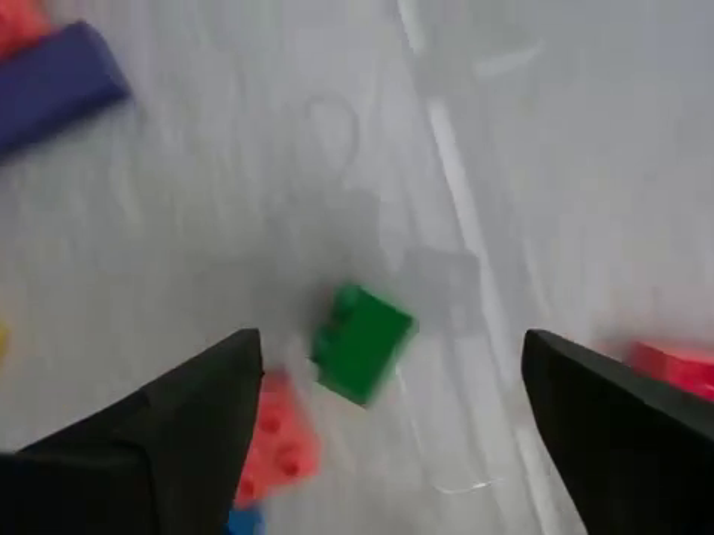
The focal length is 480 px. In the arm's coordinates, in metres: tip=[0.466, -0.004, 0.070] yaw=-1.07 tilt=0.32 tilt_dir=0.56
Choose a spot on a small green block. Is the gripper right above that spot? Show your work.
Small green block: at (362, 342)
Where the gripper would land: (383, 325)
Error right in the image ~ -0.006 m
Error up in the image ~ -0.006 m
Image right, in the arm's axes = (cos(yaw), sin(yaw)) = (cos(-1.07), sin(-1.07)) = (0.480, -0.877)
Image up, in the arm's axes = (-sin(yaw), cos(yaw)) = (0.877, 0.480)
Move = error right * image right + error up * image up = -0.006 * (0.480, -0.877) + (-0.006) * (0.877, 0.480) = (-0.008, 0.002) m
Goal = tip + move = (0.466, -0.004) + (-0.008, 0.002) = (0.458, -0.002) m
Length of the move = sqrt((-0.008)**2 + 0.002**2) = 0.008 m
Lined up (within 0.02 m)? 0.008 < 0.02, so yes
